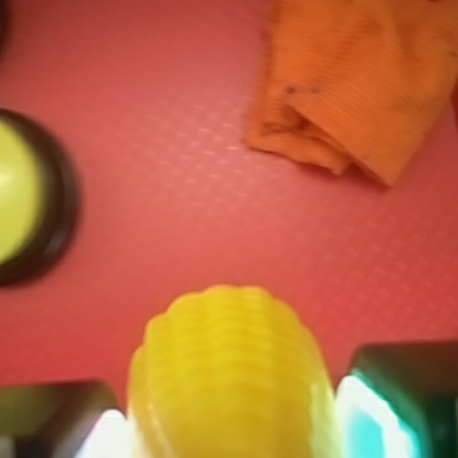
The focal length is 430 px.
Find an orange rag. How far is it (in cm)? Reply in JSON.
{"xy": [364, 58], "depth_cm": 17.7}
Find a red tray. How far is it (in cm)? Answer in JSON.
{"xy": [133, 52], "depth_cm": 21.0}
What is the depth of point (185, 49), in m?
0.21
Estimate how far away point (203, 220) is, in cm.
21.3
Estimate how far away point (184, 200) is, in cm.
21.3
